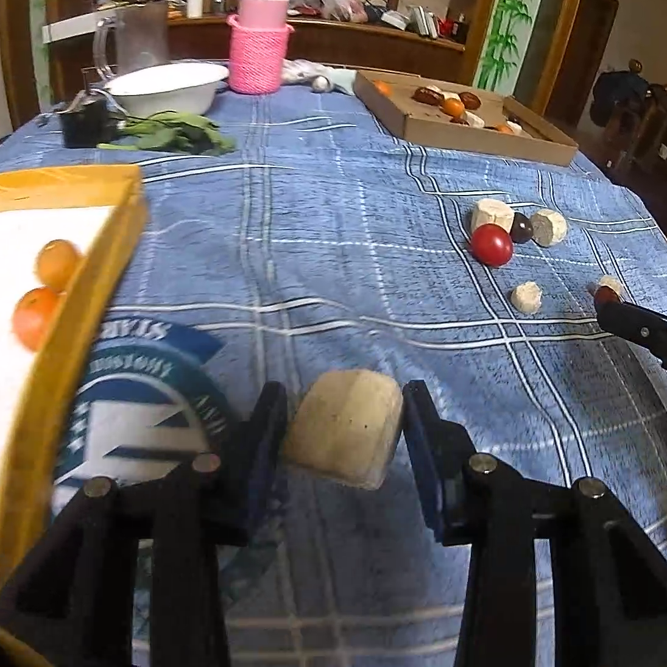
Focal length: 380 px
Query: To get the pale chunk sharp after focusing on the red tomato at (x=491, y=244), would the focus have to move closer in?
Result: Yes
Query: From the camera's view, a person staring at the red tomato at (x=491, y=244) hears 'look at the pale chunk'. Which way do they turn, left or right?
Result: Left
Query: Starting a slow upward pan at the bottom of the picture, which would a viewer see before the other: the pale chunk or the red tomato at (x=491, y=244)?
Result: The pale chunk
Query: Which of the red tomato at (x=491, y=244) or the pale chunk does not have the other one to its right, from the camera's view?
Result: The red tomato
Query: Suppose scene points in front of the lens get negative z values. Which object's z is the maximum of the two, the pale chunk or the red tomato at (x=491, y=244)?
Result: The pale chunk
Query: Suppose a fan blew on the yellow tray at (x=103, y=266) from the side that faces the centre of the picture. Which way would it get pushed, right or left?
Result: Left
